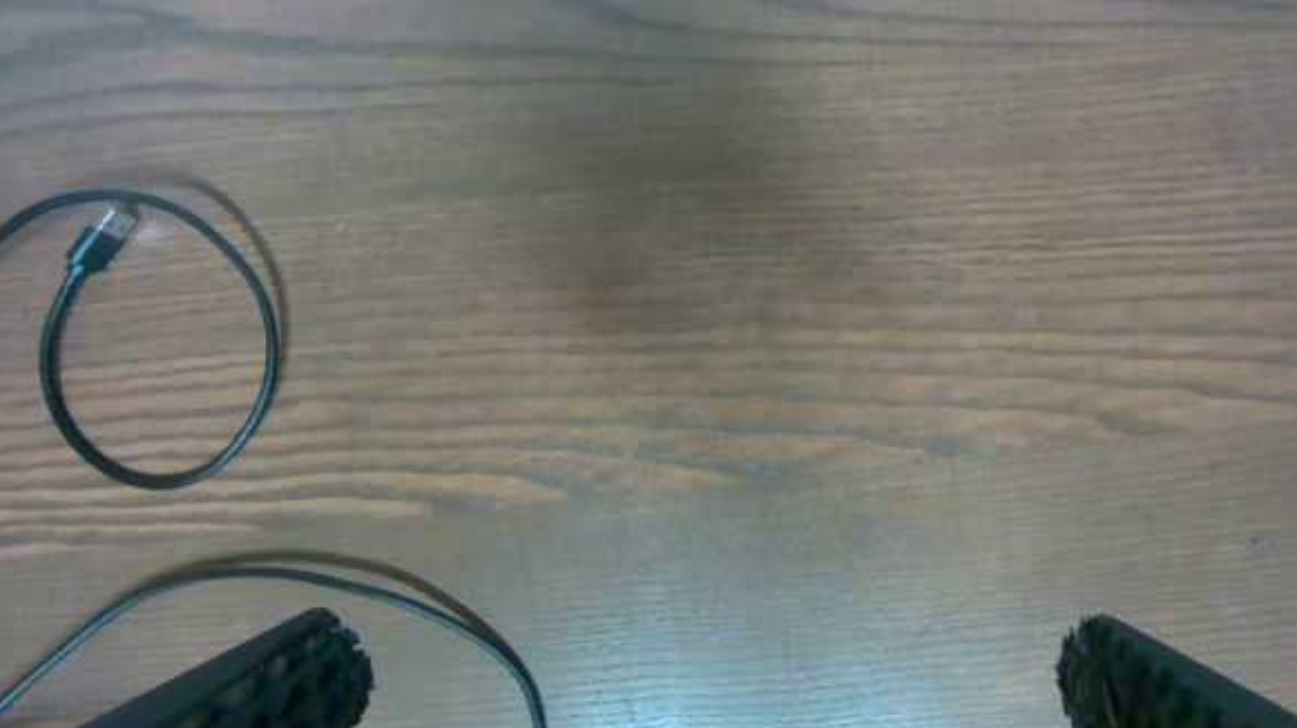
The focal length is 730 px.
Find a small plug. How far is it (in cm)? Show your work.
Location: (101, 237)
Edges: (82, 267), (125, 207)
Size in the image = √((125 - 82)² + (267 - 207)²) = 74 px
True size ≈ 3.3 cm
Distance = focal length · true size / size in the image = 730 · 3.3 / 74 = 32.6 cm
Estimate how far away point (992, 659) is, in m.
0.312
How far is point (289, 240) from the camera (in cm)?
33.2
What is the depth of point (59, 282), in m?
0.329
